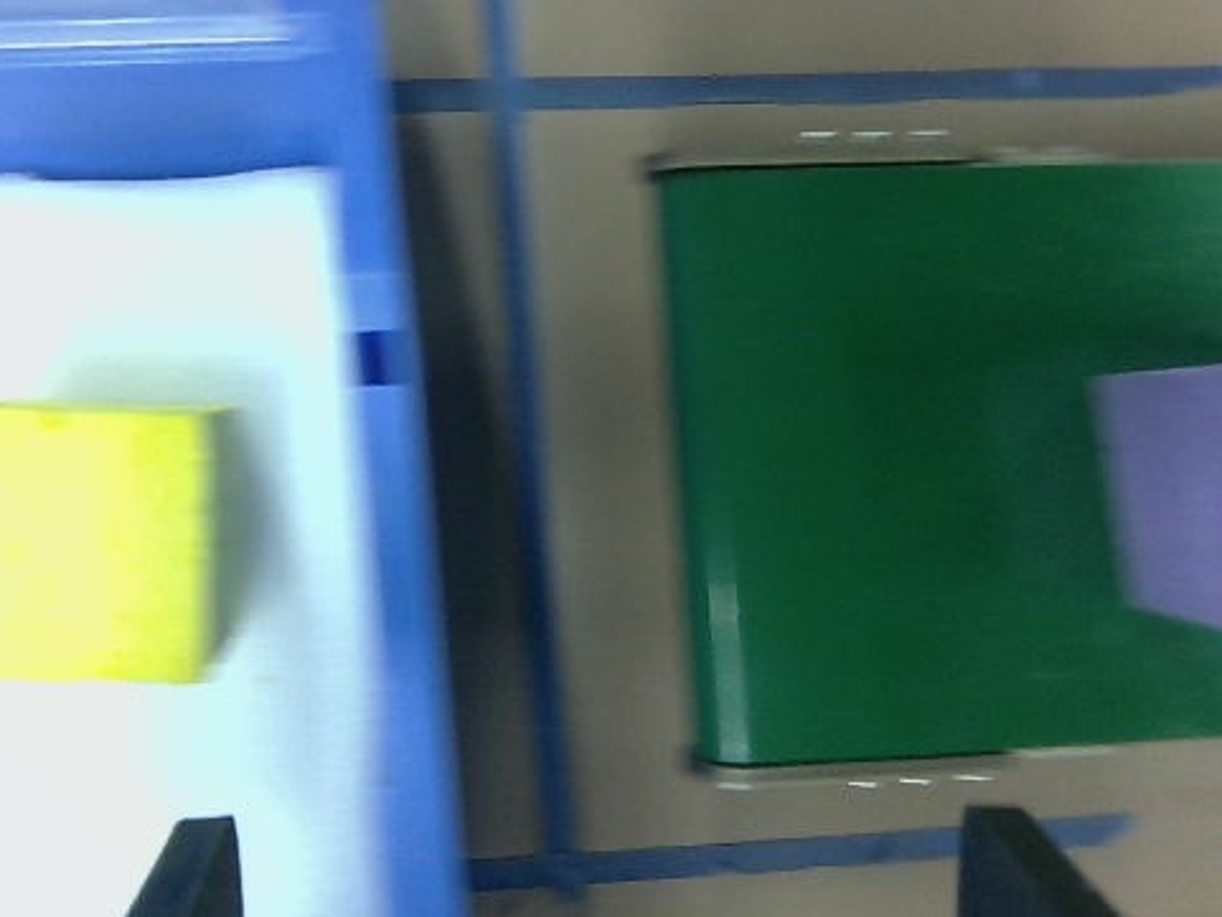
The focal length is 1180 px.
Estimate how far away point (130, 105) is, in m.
0.299
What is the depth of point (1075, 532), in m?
0.306
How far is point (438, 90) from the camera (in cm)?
35.9
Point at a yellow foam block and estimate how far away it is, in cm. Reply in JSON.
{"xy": [82, 511], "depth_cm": 27.7}
